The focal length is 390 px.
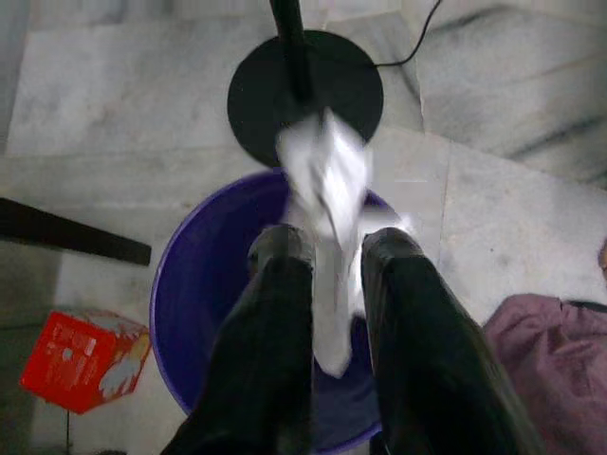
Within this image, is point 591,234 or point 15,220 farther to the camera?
point 591,234

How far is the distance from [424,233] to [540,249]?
7.43 inches

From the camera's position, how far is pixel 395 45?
2.311 feet

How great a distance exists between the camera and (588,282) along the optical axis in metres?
0.61

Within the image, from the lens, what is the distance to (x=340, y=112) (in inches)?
26.10

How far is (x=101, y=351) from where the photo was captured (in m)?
0.54

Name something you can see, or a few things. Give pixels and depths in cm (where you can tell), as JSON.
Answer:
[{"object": "purple bin", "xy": [204, 284], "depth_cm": 43.4}, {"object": "crumpled white tissue", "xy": [328, 176]}]

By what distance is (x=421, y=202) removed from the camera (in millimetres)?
652

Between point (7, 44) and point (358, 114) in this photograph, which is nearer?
point (358, 114)

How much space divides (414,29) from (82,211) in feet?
2.32

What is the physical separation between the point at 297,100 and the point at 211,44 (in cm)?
23.8

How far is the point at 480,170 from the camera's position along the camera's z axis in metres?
0.66

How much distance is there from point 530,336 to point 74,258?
77.7 cm

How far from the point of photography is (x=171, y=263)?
368mm

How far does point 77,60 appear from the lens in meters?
0.78

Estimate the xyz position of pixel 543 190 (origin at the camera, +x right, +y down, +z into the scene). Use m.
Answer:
(0.410, -0.059, 0.643)

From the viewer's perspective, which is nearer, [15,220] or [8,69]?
[15,220]

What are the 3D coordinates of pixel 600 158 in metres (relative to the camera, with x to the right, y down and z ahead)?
(0.508, -0.113, 0.645)
